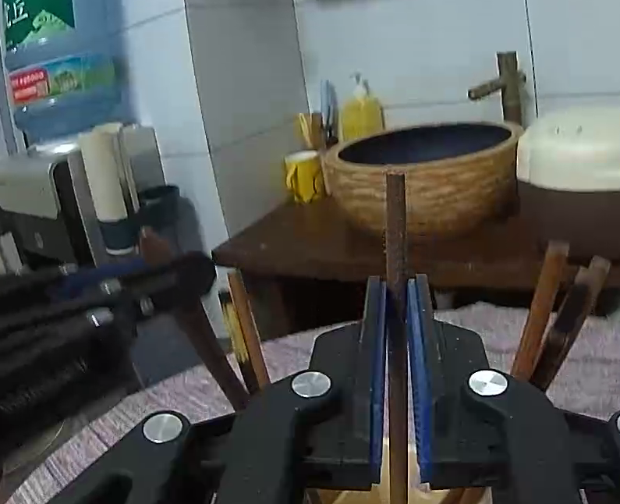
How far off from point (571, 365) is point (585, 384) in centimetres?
3.3

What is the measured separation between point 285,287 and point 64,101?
580mm

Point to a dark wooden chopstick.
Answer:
(396,366)

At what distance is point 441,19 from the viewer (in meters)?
0.966

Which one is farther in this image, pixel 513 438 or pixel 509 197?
pixel 509 197

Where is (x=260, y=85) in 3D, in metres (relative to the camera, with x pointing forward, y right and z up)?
(1.058, -0.123, 0.377)

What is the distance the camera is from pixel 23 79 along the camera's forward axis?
0.805 meters

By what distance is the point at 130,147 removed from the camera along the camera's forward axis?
95.3cm

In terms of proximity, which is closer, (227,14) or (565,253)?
(565,253)

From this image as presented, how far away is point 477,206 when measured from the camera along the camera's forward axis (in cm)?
73.8

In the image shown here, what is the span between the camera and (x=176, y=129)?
0.964 m

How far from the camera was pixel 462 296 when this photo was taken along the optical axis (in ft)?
2.470

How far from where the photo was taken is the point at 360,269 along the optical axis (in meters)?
0.789

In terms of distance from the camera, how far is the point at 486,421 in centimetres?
7.7

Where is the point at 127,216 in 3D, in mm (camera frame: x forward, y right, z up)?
(857, -344, 55)

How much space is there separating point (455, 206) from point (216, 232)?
1.714ft

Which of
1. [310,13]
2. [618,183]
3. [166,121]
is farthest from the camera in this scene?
[310,13]

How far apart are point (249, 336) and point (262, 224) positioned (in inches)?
31.35

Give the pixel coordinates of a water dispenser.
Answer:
(58,38)
